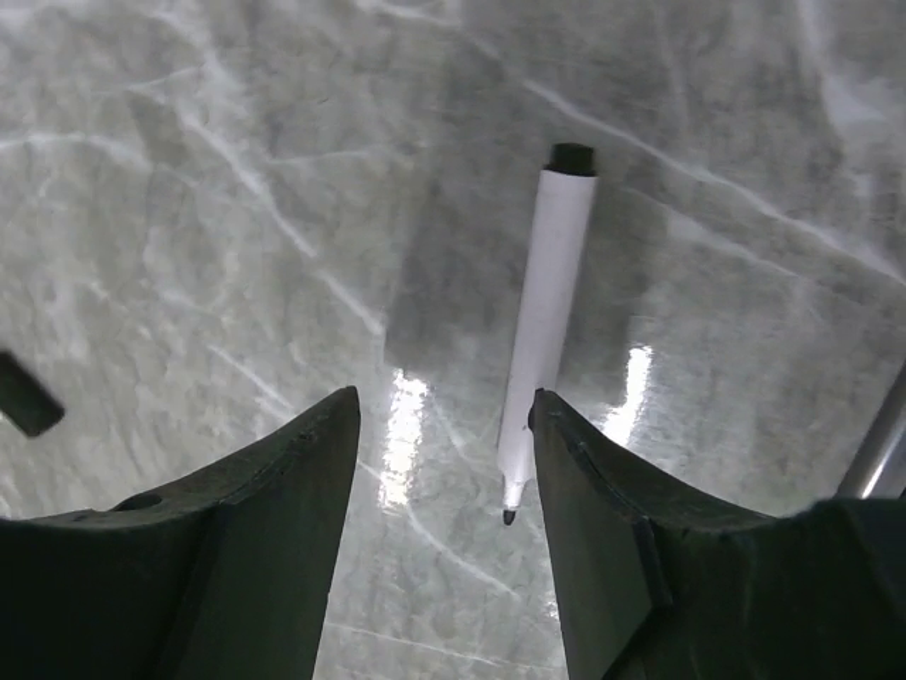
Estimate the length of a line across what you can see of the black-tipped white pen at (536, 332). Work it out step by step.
Actual size: about 1.3 cm
Edges: (516, 329), (563, 338)
Apparent size = sqrt((563 - 516)^2 + (338 - 329)^2) = 48 px
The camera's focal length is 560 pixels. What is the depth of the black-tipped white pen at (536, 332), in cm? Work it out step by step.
Distance from the camera = focal length * actual size / apparent size = 560 * 1.3 / 48 = 15.2 cm
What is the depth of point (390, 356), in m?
0.17
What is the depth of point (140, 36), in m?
0.15
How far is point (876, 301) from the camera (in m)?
0.14
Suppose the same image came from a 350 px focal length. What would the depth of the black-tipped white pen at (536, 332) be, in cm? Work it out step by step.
Distance from the camera = focal length * actual size / apparent size = 350 * 1.3 / 48 = 9.5 cm
